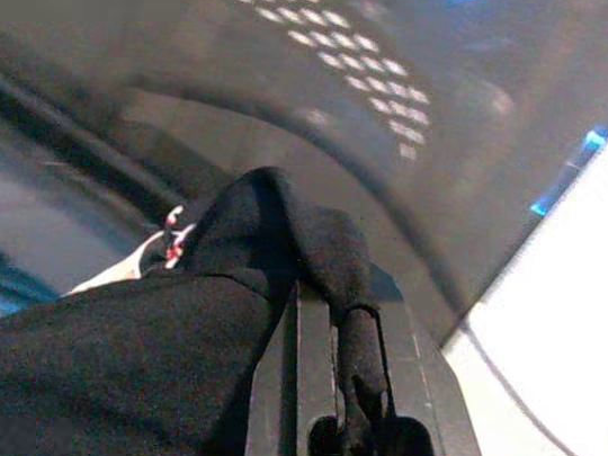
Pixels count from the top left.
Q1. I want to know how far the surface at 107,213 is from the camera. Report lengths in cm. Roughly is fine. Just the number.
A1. 24

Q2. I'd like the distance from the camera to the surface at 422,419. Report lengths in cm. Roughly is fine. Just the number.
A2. 7

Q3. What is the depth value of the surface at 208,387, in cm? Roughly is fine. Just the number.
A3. 9

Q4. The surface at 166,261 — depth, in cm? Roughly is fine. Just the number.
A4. 13

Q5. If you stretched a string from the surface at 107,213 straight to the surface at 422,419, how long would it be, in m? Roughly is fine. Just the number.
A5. 0.21

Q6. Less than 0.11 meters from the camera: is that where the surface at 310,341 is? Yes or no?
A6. Yes

